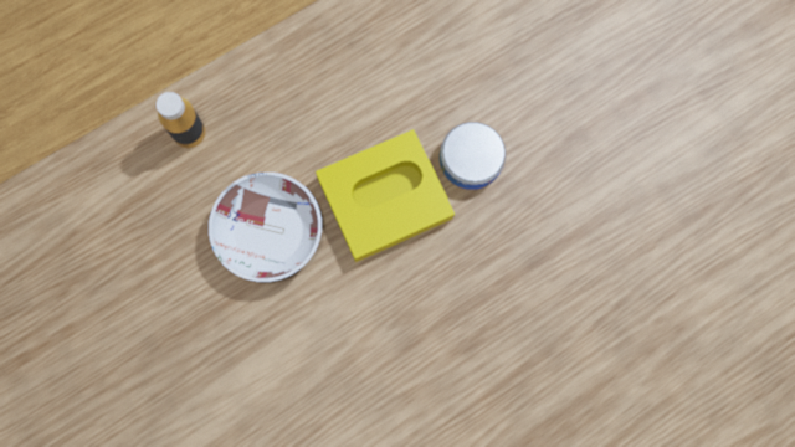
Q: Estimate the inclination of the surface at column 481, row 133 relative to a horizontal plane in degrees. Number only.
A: 1
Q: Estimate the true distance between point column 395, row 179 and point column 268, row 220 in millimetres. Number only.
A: 173
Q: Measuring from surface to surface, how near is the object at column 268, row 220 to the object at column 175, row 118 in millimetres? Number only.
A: 83
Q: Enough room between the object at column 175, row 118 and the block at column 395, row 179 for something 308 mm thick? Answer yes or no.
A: No.
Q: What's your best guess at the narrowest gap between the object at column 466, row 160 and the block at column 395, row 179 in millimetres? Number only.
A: 14
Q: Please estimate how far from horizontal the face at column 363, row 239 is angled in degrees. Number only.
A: 0
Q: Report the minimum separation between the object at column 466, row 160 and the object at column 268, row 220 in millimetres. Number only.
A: 170
